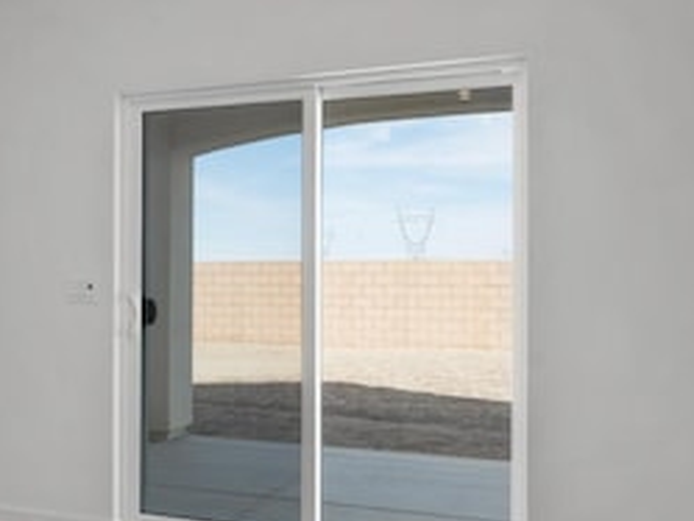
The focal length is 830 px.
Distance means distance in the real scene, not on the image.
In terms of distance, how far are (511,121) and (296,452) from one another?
167cm

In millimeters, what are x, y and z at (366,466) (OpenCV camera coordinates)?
(83, 994, 3996)

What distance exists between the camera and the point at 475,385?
382 centimetres

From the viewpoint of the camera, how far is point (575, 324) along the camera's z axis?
3.14 m

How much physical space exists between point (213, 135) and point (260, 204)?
40 centimetres

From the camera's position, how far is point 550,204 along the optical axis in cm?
319

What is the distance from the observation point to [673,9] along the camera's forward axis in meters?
3.05

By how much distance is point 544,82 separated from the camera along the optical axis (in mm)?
3201

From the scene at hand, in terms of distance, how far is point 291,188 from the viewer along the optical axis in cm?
367

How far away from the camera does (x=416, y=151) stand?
362 cm

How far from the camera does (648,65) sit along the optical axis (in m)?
3.08

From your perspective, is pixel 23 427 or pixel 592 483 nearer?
pixel 592 483

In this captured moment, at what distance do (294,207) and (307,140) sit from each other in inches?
11.7

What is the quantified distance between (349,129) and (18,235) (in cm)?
170

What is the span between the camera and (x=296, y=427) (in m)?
3.62

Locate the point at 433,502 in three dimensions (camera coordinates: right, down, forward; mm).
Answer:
(384, 1109, 3808)

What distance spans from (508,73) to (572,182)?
20.3 inches

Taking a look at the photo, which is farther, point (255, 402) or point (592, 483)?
point (255, 402)

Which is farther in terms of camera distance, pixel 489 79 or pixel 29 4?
pixel 29 4

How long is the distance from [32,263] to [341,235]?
152 cm

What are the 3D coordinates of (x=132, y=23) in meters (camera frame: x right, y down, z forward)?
(-0.99, -1.09, 3.79)
